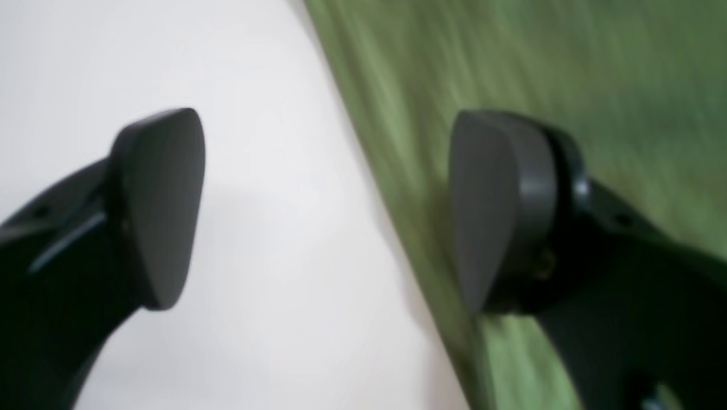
Distance of the surface at (2, 81) from the lens?

About 10.5 in

How far into the scene is the surface at (306, 224), counting from the camera?

About 8.8 in

Please tell me whether the surface at (224, 352) or the surface at (540, 162) is farther from the camera.

The surface at (224, 352)

am i right that the surface at (338, 278) is further from camera than the surface at (605, 9)
Reply YES or NO.

YES

Estimate the distance from the camera to the surface at (350, 314).

About 8.8 in

